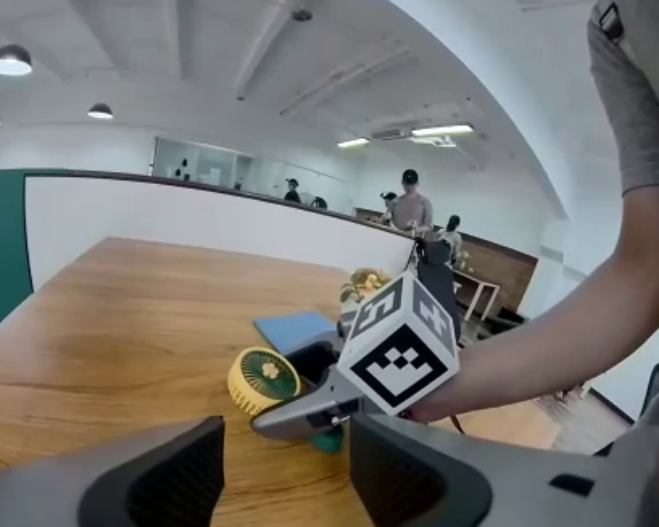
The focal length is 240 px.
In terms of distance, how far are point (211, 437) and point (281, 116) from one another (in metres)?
6.655

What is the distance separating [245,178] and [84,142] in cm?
395.7

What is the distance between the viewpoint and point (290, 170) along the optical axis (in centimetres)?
600.8

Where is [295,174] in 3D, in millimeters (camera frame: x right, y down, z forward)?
(-814, -2280, 6097)

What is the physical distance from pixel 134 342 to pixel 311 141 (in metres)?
6.633

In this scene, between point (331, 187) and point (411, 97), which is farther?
point (331, 187)

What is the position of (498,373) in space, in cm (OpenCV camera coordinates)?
(14.1, 8.4, 17.3)

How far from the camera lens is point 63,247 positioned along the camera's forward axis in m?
0.580

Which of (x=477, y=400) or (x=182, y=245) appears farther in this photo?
(x=182, y=245)

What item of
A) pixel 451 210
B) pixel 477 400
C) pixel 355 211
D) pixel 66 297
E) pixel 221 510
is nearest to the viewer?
pixel 221 510

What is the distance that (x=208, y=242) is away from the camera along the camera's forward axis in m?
0.870

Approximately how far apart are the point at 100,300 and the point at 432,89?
15.638 feet

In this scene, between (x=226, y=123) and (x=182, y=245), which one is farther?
(x=226, y=123)

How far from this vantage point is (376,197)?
633.2 cm

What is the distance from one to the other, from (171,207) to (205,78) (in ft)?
19.006

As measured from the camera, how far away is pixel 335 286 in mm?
863

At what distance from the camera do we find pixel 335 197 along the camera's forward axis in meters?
6.788

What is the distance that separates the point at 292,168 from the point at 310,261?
216.97 inches

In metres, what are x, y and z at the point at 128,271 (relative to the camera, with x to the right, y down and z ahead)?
(-0.482, 0.007, 0.468)

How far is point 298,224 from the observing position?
103.7cm

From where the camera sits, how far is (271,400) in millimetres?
203

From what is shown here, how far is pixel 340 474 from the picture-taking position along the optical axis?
0.636 ft

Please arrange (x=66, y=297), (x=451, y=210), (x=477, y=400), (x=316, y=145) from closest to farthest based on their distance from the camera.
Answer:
(x=477, y=400), (x=66, y=297), (x=451, y=210), (x=316, y=145)
